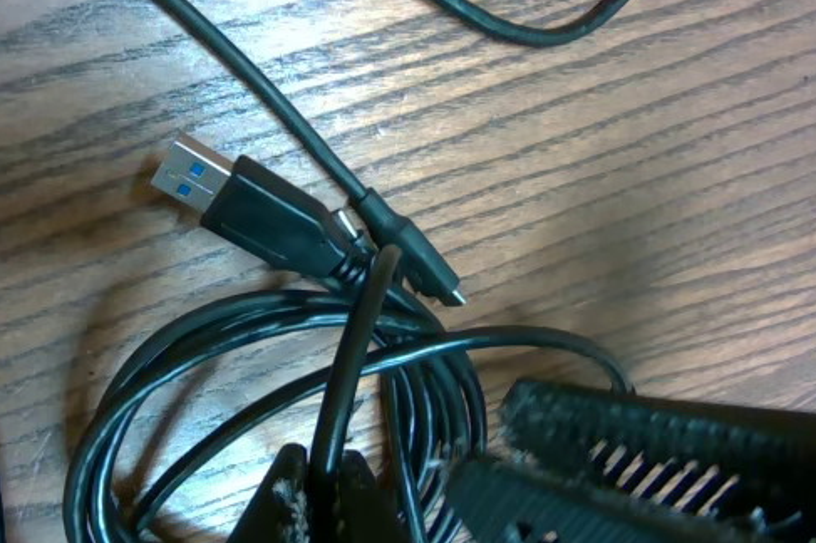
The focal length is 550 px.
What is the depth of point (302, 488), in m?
0.076
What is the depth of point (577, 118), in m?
0.159
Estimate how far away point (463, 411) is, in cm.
15.2
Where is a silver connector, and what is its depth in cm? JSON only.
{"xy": [191, 173], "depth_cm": 11.3}
